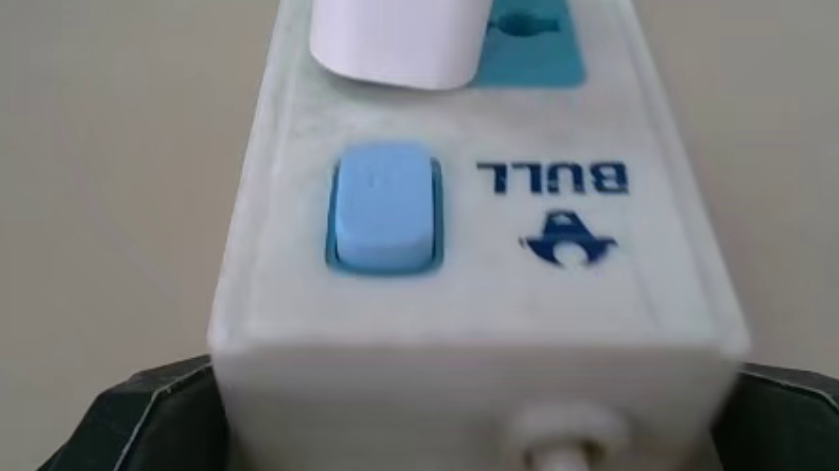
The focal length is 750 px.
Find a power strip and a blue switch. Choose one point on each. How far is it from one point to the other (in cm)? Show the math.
Power strip: at (474, 275), depth ~ 7.9 cm
Blue switch: at (385, 212), depth ~ 8.3 cm
Difference in the image plane ~ 1.2 cm
Depth difference = 8.3 - 7.9 = 0.4 cm
Total distance = sqrt(difference in the image plane**2 + depth difference**2) = sqrt(1.2**2 + 0.4**2) = 1.3 cm
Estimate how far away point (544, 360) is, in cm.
7.5
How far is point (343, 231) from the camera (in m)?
0.081
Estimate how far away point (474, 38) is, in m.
0.097
